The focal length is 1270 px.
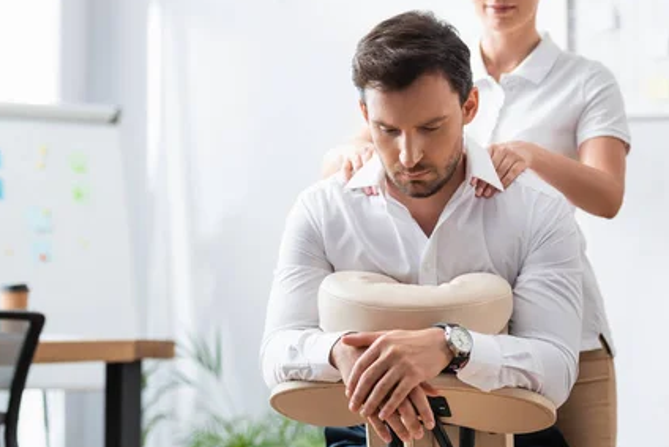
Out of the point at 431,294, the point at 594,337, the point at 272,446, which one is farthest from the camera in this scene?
the point at 272,446

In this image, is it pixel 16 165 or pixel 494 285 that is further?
pixel 16 165

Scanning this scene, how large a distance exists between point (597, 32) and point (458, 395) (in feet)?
8.74

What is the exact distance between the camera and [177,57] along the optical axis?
15.4 feet

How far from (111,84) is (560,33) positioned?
5.71 feet

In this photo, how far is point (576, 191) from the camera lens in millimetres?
2228

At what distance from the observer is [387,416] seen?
5.40 feet

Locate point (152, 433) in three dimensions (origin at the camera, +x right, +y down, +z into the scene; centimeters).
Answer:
(-67, 77, 467)

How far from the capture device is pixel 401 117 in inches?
70.1

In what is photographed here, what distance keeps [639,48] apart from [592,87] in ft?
5.90

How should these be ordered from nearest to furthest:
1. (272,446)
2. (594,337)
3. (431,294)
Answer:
(431,294) < (594,337) < (272,446)

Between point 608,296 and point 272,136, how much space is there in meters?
1.31

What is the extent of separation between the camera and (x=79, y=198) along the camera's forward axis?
4355 mm

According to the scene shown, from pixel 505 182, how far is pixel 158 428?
3.00 meters

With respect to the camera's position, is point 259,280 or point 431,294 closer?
point 431,294

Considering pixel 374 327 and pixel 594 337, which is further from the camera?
pixel 594 337

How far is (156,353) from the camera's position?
3.28 metres

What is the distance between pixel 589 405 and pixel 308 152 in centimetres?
250

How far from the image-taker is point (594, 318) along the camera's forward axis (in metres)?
2.14

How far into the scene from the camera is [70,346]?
3.10 m

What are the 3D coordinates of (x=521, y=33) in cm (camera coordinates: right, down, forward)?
(35, -36, 240)

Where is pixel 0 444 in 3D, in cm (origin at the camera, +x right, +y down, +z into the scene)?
(-78, 52, 296)

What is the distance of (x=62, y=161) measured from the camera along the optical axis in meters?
4.34
